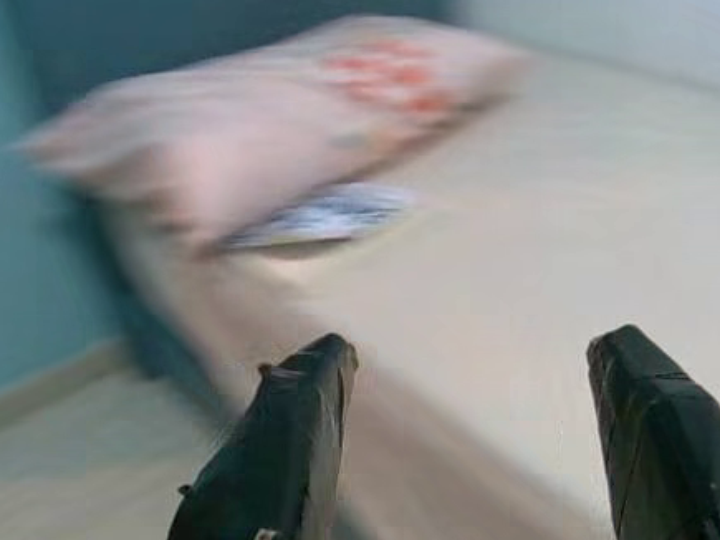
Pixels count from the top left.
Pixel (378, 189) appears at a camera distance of 87.4 centimetres.
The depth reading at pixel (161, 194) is 79.6 centimetres.
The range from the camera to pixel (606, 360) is 9.6 centimetres.
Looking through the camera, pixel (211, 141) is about 81.1 centimetres away.
